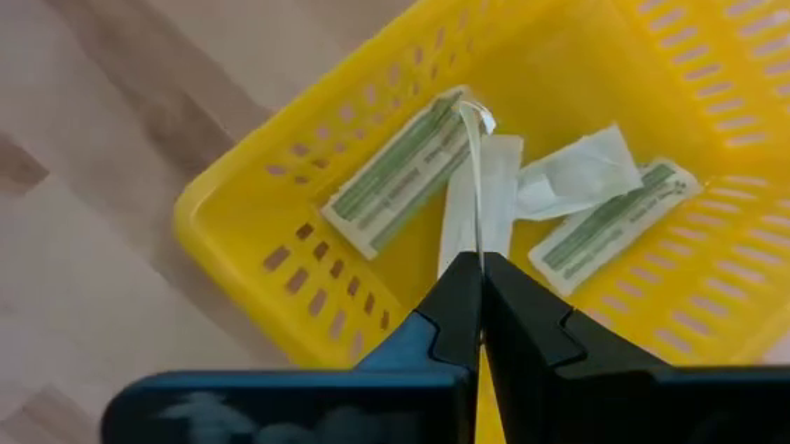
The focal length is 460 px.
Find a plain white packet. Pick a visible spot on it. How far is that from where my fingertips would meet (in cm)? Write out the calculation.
Where the fingertips would meet: at (489, 276), depth: about 10.9 cm
Plain white packet: at (586, 172), depth: about 14.9 cm
Ahead = object depth - fingertip depth = 14.9 - 10.9 = 4.0 cm
Right of the fingertips: about 3.5 cm
Down from the fingertips: about -2.7 cm
Straight-line distance = sqrt(ahead^2 + right^2 + down^2) = sqrt(4.0^2 + 3.5^2 + (-2.7)^2) = 6.0 cm
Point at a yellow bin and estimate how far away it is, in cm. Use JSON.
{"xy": [715, 48], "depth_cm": 14.0}
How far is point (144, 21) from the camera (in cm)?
13.3
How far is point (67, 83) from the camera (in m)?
0.130
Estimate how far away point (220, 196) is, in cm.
8.8
